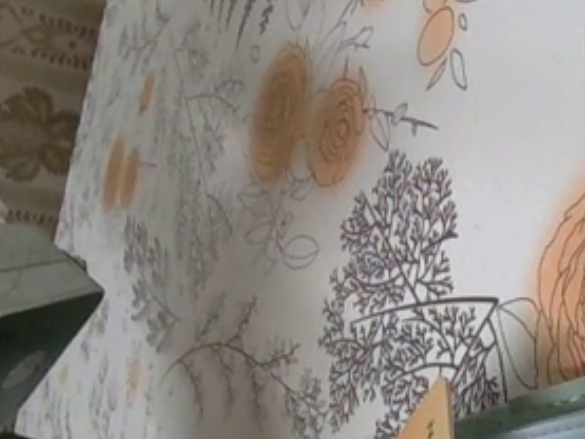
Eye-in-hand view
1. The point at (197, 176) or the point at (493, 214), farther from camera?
The point at (197, 176).
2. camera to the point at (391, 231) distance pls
Around 0.165 meters.
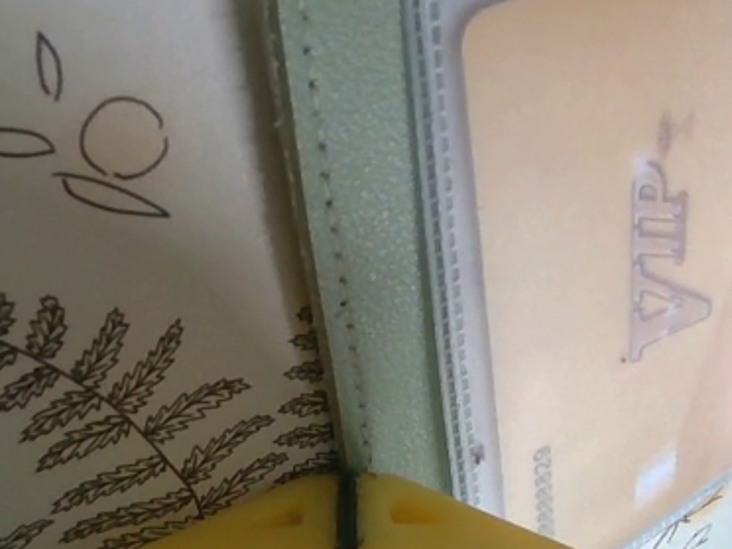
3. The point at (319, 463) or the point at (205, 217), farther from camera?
The point at (319, 463).
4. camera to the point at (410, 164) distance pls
Around 0.073 meters.
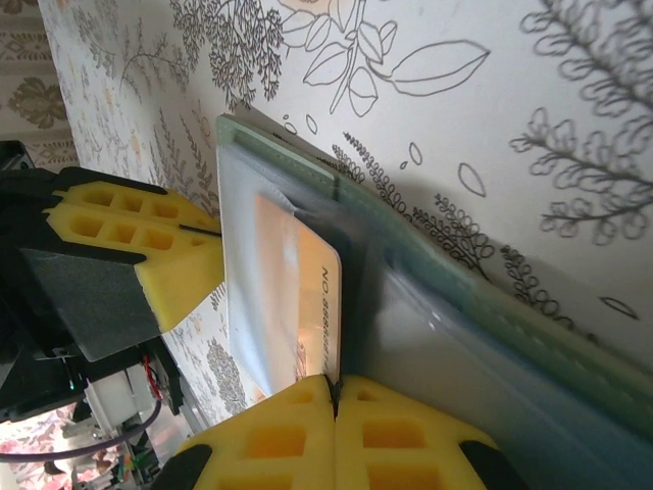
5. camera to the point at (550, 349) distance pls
Around 0.061 meters.
